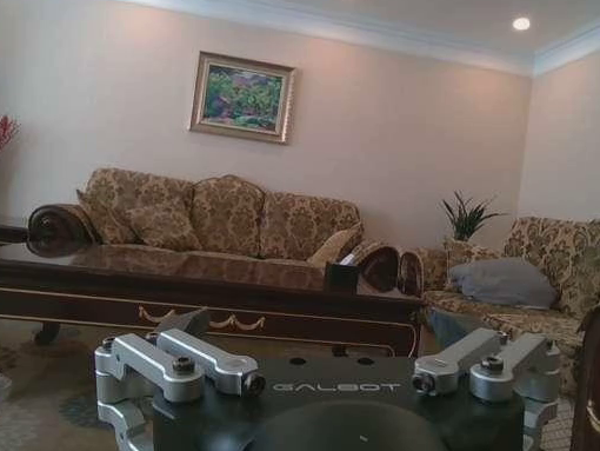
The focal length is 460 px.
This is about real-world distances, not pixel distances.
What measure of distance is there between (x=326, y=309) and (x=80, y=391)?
0.998m

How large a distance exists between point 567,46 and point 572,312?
2.585 m

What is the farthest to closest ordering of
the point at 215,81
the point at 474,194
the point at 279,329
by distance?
the point at 474,194, the point at 215,81, the point at 279,329

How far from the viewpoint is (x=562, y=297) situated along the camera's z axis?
232.8 centimetres

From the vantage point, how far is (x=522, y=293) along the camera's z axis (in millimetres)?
2270

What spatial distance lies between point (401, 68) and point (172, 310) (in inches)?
122.76

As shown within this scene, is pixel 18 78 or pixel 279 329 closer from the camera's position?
pixel 279 329

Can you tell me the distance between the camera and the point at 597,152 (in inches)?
131.77

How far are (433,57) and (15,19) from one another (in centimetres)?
337.1

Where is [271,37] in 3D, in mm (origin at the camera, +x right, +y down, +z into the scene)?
(-238, -1549, 3732)

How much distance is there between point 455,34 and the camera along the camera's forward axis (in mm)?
3933

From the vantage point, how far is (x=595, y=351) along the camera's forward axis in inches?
57.04

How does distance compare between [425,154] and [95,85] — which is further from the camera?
[425,154]

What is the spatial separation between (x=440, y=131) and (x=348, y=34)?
1.148 m

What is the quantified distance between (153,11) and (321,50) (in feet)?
4.529

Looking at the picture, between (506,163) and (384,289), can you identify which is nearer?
(384,289)

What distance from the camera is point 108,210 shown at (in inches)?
115.98

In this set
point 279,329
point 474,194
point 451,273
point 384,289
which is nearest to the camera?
point 279,329

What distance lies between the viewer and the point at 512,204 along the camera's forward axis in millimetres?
4143

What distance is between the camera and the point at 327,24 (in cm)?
380.1

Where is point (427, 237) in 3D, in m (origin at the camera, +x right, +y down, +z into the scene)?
(1.107, 0.102, 4.010)

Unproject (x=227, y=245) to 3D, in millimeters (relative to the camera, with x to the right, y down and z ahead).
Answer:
(-530, 146, 3377)

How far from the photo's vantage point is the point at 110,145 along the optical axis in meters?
3.546
